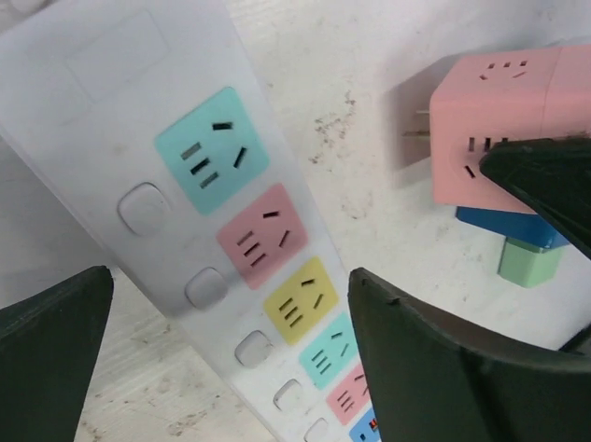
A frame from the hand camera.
Prompt: To close the gap between the teal outlet at (210, 148) and the white charger at (114, 86) by moving only the white charger at (114, 86), which way should the arm slide it in the image, left or right?
Response: Right

Prompt: If someone named the wrong side of the teal outlet at (210, 148) for the pink cube at (513, 95) from the camera's view, which side would the error say: left or right?
Response: Left

Prompt: Which object has less sideways clearance from the picture's left border, the white charger at (114, 86) or the pink cube at (513, 95)?
Response: The white charger

